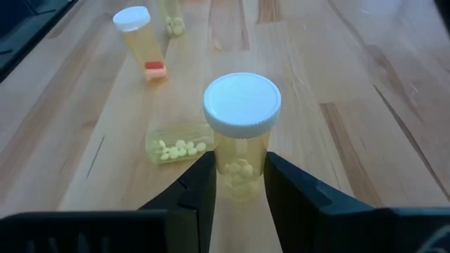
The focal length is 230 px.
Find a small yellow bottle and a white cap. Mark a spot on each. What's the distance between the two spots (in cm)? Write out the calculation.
Small yellow bottle: at (131, 18), depth: about 16.9 cm
White cap: at (241, 97), depth: about 8.0 cm
Offset in the image plane: about 10.2 cm
Depth offset = 16.9 - 8.0 = 8.9 cm
Straight-line distance = sqrt(offset in the image plane^2 + depth offset^2) = sqrt(10.2^2 + 8.9^2) = 13.5 cm
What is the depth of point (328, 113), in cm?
16.2
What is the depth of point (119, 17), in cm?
17.2
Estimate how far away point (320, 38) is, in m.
0.221
